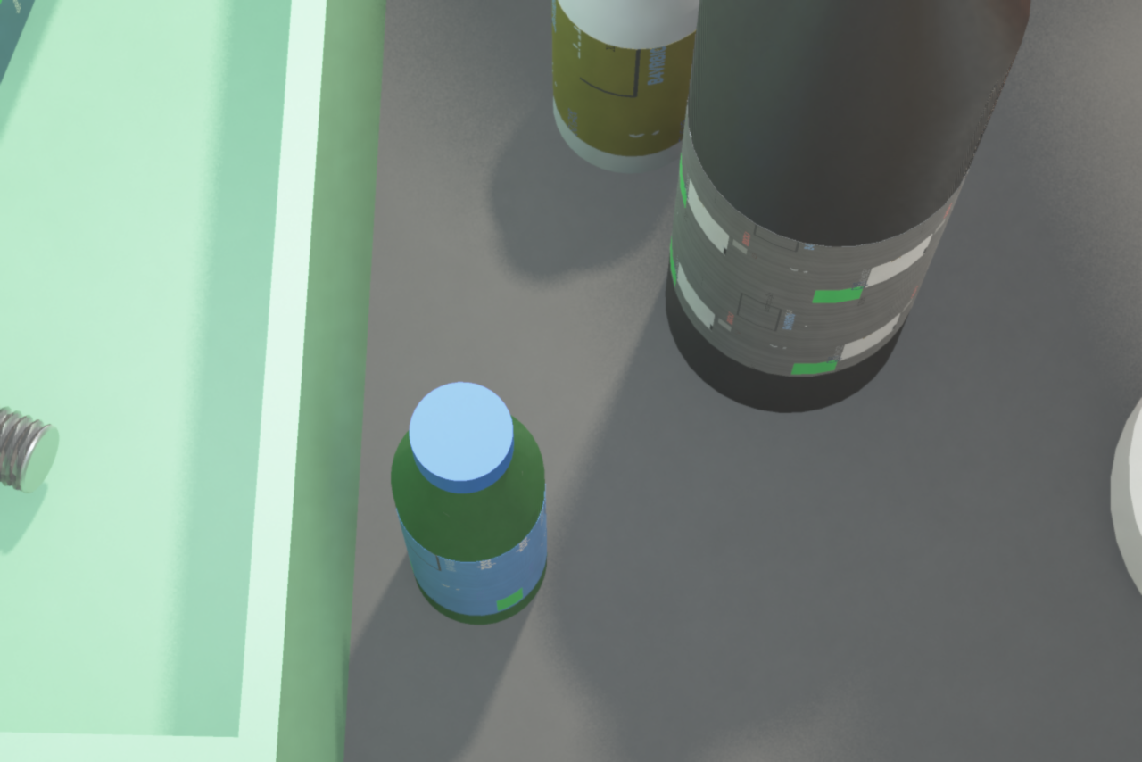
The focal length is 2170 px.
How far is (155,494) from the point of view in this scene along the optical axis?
2.533ft

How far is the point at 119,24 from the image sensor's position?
834 mm

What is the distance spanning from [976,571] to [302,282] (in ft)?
0.92

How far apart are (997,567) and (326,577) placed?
9.56 inches

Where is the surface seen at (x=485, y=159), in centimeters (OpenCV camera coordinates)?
(-3.2, -8.4, 81.9)

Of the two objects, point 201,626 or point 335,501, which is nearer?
point 335,501

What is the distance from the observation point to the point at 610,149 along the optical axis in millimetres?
800

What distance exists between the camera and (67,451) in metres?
0.78

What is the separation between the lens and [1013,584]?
0.77 meters

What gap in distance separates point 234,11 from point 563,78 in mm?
145

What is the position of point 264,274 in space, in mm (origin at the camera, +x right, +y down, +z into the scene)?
(-113, -39, 800)

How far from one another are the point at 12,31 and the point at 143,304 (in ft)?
0.36

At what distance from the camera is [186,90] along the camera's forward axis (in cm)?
82.5

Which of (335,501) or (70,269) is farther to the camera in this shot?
(70,269)

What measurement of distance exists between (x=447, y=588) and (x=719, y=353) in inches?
4.99

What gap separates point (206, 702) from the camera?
2.452 ft

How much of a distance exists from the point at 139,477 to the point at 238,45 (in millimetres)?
175

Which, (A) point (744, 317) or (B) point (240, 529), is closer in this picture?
(A) point (744, 317)

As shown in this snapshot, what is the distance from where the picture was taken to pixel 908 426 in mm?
784

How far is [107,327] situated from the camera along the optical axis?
2.602 ft

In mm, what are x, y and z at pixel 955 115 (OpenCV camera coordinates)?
(101, -70, 571)
